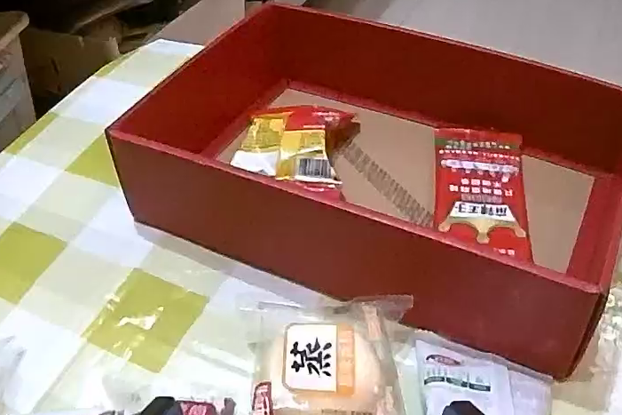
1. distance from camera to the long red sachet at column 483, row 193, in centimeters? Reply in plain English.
The long red sachet at column 483, row 193 is at a depth of 39.4 centimeters.
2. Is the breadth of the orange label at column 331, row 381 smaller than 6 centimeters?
yes
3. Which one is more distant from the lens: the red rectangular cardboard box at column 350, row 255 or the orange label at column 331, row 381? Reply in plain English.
Between the orange label at column 331, row 381 and the red rectangular cardboard box at column 350, row 255, the one that lies farther from the camera is the red rectangular cardboard box.
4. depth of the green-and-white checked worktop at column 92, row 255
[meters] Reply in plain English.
The green-and-white checked worktop at column 92, row 255 has a depth from the camera of 0.396 meters.
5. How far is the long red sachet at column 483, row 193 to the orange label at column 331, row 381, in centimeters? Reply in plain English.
The direct distance between the long red sachet at column 483, row 193 and the orange label at column 331, row 381 works out to 17.2 centimeters.
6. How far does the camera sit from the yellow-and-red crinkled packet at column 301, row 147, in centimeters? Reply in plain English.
The depth of the yellow-and-red crinkled packet at column 301, row 147 is 41.1 centimeters.
